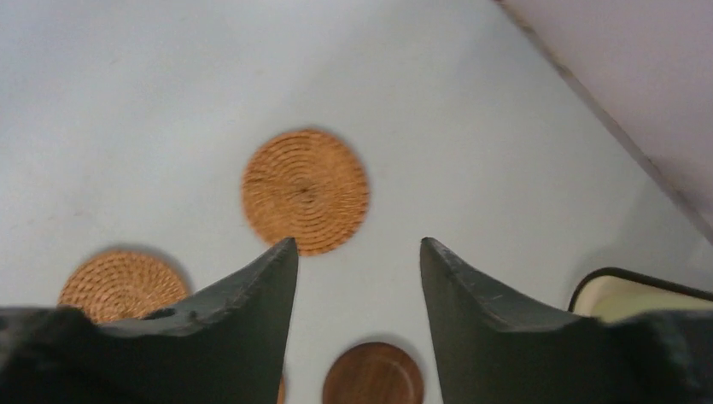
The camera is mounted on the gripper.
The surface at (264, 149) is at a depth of 0.311 m.
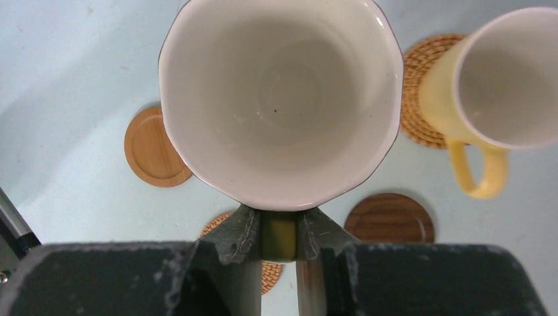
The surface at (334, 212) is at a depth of 0.297 m.
